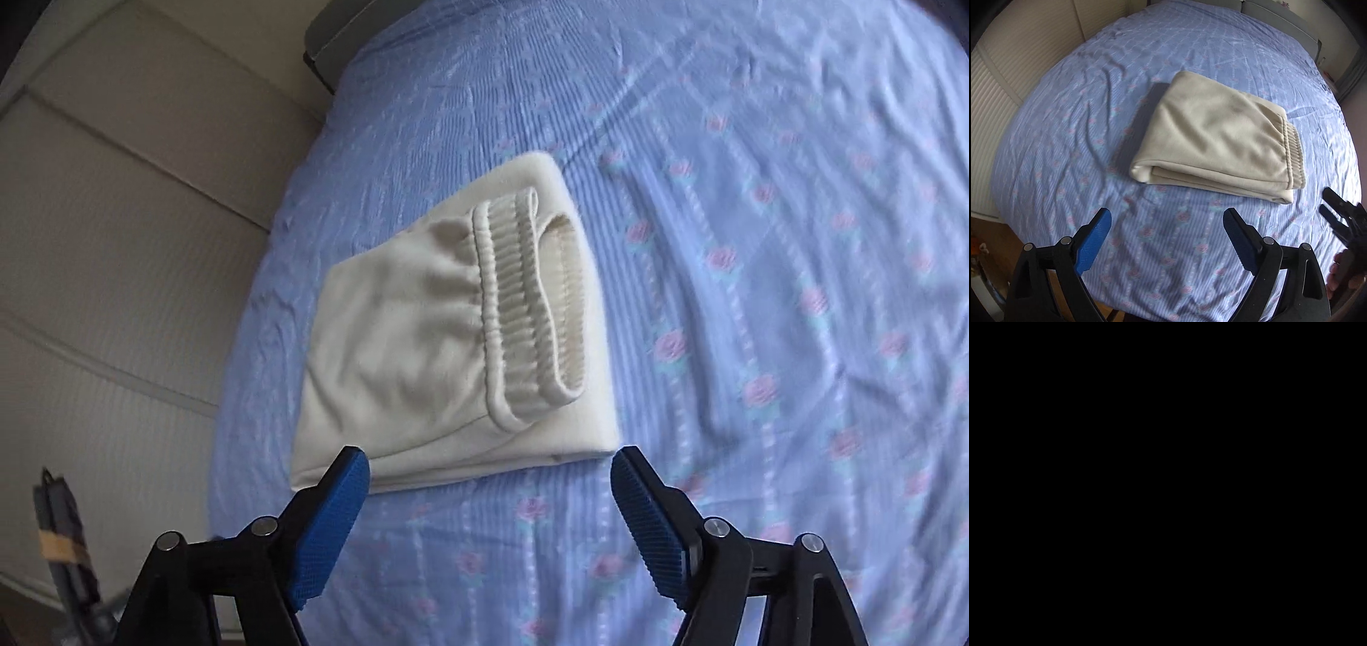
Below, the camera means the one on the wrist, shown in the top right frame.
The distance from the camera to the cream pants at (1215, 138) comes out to 24.5 centimeters.
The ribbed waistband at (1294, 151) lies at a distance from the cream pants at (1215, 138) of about 17.3 centimeters.
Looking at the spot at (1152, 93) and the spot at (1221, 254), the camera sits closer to the spot at (1221, 254).
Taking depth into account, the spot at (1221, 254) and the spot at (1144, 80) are 44.0 centimeters apart.
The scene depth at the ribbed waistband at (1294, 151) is 22.4 centimeters.
